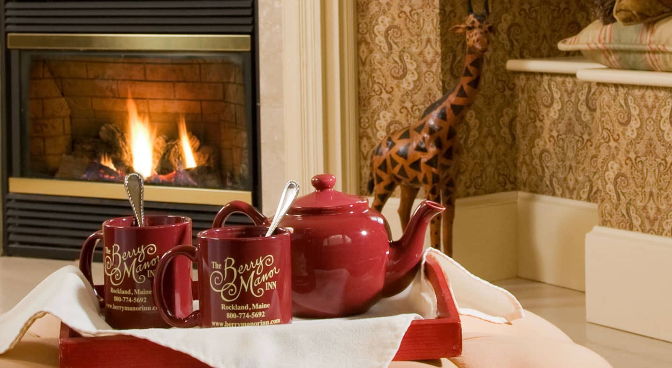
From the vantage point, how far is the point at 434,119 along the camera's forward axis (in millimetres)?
3386

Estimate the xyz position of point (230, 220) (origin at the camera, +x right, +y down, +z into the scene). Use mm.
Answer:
(-279, 96, 3363)

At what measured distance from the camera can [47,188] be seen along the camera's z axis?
14.3 ft

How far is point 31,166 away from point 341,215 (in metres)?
3.16

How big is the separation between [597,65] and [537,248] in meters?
0.69

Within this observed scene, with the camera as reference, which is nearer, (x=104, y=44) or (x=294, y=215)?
(x=294, y=215)

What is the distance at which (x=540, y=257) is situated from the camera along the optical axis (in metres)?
3.80

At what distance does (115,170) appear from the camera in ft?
14.3

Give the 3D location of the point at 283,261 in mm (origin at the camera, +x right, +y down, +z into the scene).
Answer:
(-56, 82, 1354)

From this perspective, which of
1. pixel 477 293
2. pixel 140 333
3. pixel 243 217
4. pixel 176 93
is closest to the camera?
pixel 140 333

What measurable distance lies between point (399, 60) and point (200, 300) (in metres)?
2.43

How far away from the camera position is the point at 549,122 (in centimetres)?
375

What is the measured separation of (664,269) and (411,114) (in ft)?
3.19

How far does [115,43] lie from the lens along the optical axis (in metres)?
4.17

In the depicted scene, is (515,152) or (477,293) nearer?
(477,293)

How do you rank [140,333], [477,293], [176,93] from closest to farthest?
[140,333], [477,293], [176,93]

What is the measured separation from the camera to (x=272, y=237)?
1.34 metres

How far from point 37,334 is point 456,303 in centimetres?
50

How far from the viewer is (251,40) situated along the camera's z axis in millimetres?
3955

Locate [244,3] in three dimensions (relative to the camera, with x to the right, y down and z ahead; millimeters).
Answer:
(-287, -568, 3955)

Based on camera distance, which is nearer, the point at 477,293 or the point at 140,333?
the point at 140,333

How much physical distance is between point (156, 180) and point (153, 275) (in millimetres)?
2840

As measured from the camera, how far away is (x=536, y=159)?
3.81 m
